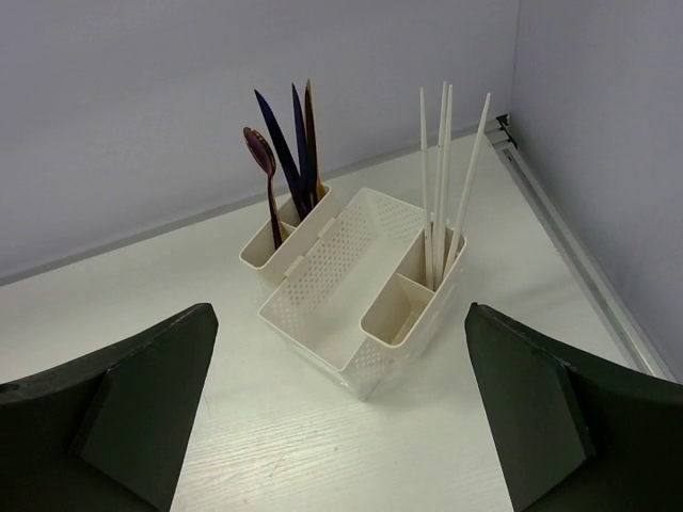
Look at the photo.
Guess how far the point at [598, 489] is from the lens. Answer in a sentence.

I'd estimate 73 millimeters.

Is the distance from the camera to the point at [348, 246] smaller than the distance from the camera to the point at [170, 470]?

nope

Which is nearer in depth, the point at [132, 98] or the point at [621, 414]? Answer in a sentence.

Pretty sure it's the point at [621, 414].

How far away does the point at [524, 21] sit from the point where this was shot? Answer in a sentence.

It's 541 millimeters away.

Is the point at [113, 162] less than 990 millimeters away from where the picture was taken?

yep

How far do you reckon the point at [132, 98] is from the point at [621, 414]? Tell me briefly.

Straight line: 629 millimeters.

